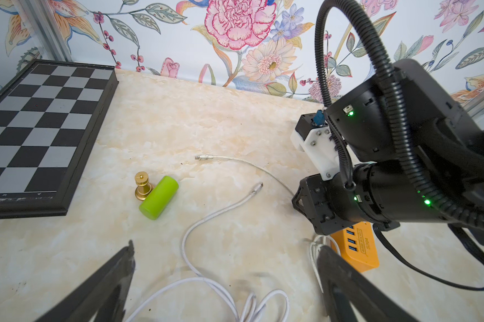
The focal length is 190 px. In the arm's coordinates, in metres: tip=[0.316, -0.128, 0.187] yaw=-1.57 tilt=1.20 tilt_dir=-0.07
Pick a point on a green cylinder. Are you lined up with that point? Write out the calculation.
Green cylinder: at (159, 196)
Spot straight below the gripper: (201, 298)
Error right in the picture ≈ -0.072 m
Error up in the picture ≈ 0.107 m
Picture right, in the arm's axes = (cos(yaw), sin(yaw)) = (cos(-1.57), sin(-1.57)) = (0.001, -1.000)
Picture up, in the arm's axes = (-sin(yaw), cos(yaw)) = (1.000, 0.001)
Move = error right × picture right + error up × picture up = -0.072 × (0.001, -1.000) + 0.107 × (1.000, 0.001) = (0.107, 0.072) m
New position = tip + move = (0.316, -0.128) + (0.107, 0.072) = (0.423, -0.056) m
Length of the move = √(0.107² + 0.072²) = 0.129 m
Lined up (within 0.02 m)? 0.129 ≥ 0.02, so no
